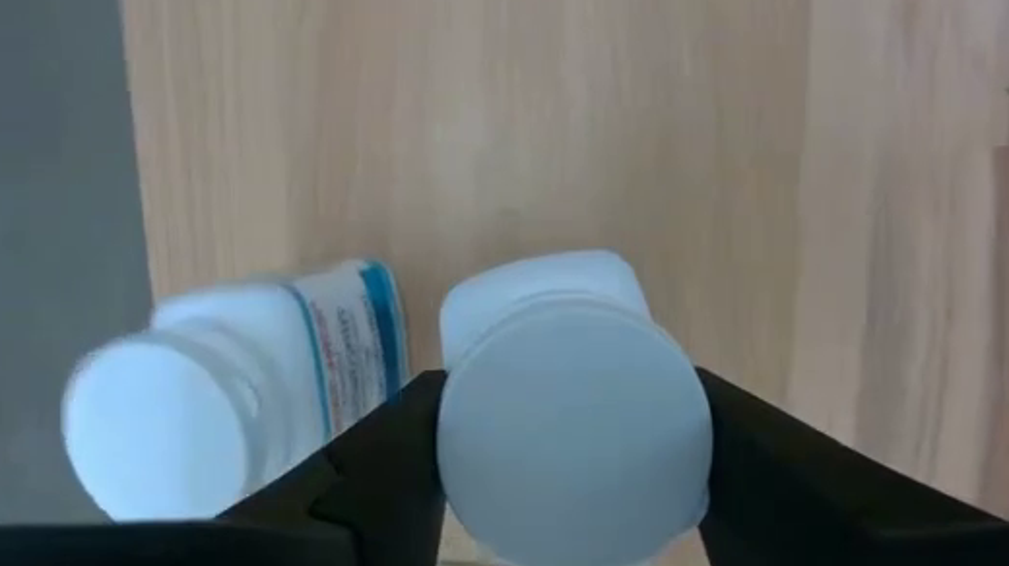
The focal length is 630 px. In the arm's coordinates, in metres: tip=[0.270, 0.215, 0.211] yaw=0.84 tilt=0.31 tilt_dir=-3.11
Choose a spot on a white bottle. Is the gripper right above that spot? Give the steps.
White bottle: at (575, 435)
Going straight down, the gripper lands at: (558, 400)
Error right in the image ~ 0.006 m
Error up in the image ~ 0.003 m
Image right, in the arm's axes = (cos(yaw), sin(yaw)) = (cos(0.84), sin(0.84)) = (0.667, 0.745)
Image up, in the arm's axes = (-sin(yaw), cos(yaw)) = (-0.745, 0.667)
Move = error right * image right + error up * image up = 0.006 * (0.667, 0.745) + 0.003 * (-0.745, 0.667) = (0.002, 0.006) m
Goal = tip + move = (0.270, 0.215) + (0.002, 0.006) = (0.272, 0.221) m
Distance to move = sqrt(0.002**2 + 0.006**2) = 0.006 m
Lined up (within 0.02 m)? 0.006 < 0.02, so yes
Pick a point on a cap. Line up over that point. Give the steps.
Cap: at (455, 392)
Going straight down, the gripper lands at: (558, 400)
Error right in the image ~ -0.010 m
Error up in the image ~ 0.008 m
Image right, in the arm's axes = (cos(yaw), sin(yaw)) = (cos(0.84), sin(0.84)) = (0.667, 0.745)
Image up, in the arm's axes = (-sin(yaw), cos(yaw)) = (-0.745, 0.667)
Move = error right * image right + error up * image up = -0.010 * (0.667, 0.745) + 0.008 * (-0.745, 0.667) = (-0.013, -0.002) m
Goal = tip + move = (0.270, 0.215) + (-0.013, -0.002) = (0.257, 0.213) m
Distance to move = sqrt((-0.013)**2 + (-0.002)**2) = 0.013 m
Lined up before the move (within 0.02 m)? 0.013 < 0.02, so yes
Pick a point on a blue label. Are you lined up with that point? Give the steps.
Blue label: at (385, 324)
Going straight down, the gripper lands at: (558, 400)
Error right in the image ~ -0.052 m
Error up in the image ~ 0.003 m
Image right, in the arm's axes = (cos(yaw), sin(yaw)) = (cos(0.84), sin(0.84)) = (0.667, 0.745)
Image up, in the arm's axes = (-sin(yaw), cos(yaw)) = (-0.745, 0.667)
Move = error right * image right + error up * image up = -0.052 * (0.667, 0.745) + 0.003 * (-0.745, 0.667) = (-0.037, -0.037) m
Goal = tip + move = (0.270, 0.215) + (-0.037, -0.037) = (0.233, 0.178) m
Distance to move = sqrt((-0.037)**2 + (-0.037)**2) = 0.052 m
Lined up (within 0.02 m)? 0.052 >= 0.02, so no
